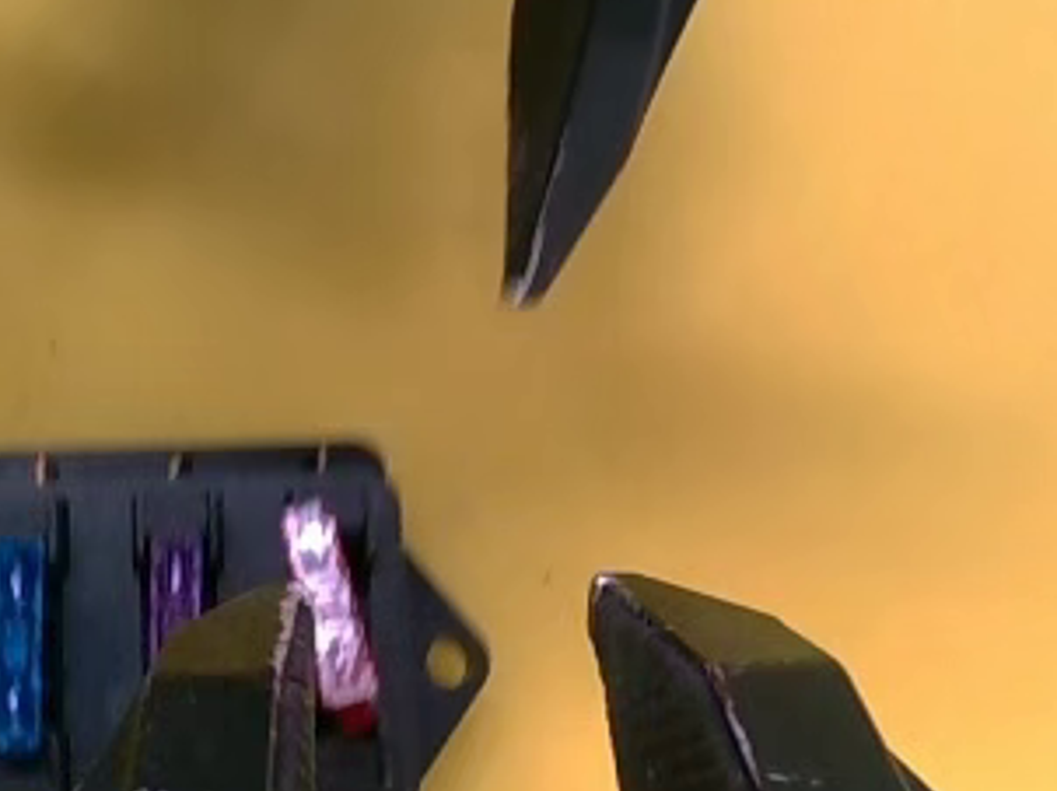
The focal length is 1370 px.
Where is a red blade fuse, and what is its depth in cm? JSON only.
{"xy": [309, 526], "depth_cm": 13.8}
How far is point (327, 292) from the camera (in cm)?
17.1
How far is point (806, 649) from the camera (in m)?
0.079
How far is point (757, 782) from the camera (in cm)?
6.9
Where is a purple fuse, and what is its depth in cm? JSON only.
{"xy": [176, 558], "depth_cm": 13.7}
